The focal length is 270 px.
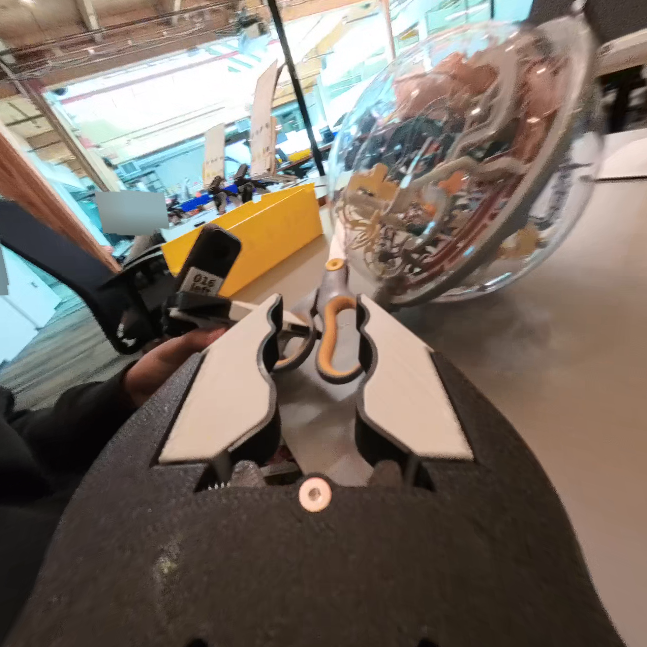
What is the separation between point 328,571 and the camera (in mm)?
43

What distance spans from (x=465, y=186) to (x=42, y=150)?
23.807 ft

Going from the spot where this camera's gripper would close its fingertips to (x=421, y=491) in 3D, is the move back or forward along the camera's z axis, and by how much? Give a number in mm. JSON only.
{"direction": "back", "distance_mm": 100}

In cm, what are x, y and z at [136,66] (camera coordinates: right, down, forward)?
(-310.6, -427.7, 451.2)

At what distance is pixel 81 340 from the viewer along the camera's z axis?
3003 mm

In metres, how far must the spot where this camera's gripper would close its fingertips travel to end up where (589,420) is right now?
0.165

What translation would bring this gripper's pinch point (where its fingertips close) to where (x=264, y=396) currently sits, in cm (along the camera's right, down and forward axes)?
(-1.7, 3.5, -7.5)

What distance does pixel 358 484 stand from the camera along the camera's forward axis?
16.8 cm

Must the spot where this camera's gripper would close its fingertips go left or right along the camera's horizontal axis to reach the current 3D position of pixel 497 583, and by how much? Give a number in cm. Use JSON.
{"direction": "right", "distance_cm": 2.7}

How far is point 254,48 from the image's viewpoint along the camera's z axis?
4.978m

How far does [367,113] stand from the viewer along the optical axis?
0.215 metres

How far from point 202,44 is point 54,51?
214.4 centimetres

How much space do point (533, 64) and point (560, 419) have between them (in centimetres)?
19.7

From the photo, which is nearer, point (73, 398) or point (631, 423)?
point (631, 423)

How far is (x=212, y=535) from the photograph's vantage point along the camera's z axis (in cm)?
4.7

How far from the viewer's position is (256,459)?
0.230ft

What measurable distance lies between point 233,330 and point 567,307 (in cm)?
26.0

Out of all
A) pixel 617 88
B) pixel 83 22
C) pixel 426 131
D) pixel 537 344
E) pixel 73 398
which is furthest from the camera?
pixel 83 22

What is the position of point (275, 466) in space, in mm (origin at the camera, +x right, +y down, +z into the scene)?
(-35, 105, 199)

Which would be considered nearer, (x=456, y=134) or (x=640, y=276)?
(x=456, y=134)

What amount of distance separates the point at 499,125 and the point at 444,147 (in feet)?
0.097

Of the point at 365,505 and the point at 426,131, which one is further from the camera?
the point at 426,131

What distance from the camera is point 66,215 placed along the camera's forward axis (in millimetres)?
1405

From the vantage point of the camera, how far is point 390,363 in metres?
0.090

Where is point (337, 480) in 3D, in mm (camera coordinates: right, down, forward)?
(9, 100, 174)

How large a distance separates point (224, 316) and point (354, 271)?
9.44 inches

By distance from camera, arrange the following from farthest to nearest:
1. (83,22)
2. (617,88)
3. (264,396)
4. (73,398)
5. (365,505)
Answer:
(83,22)
(617,88)
(73,398)
(264,396)
(365,505)
